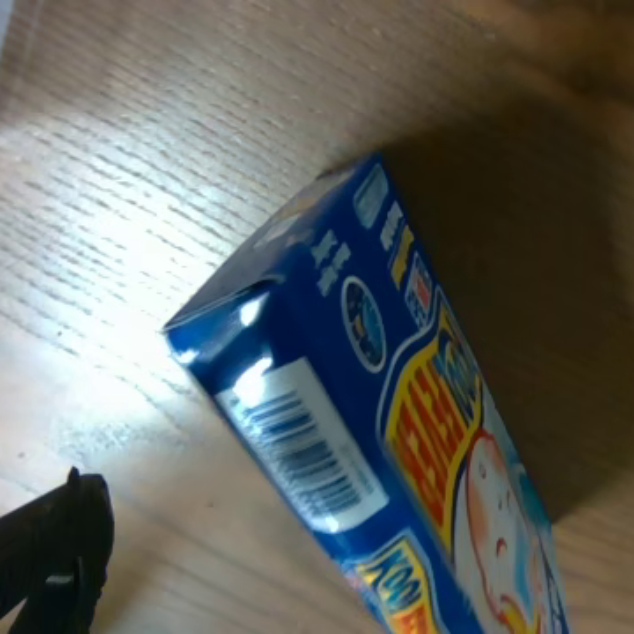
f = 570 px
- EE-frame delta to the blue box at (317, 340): left: 1.0cm, then up: 2.5cm, then forward: 1.8cm
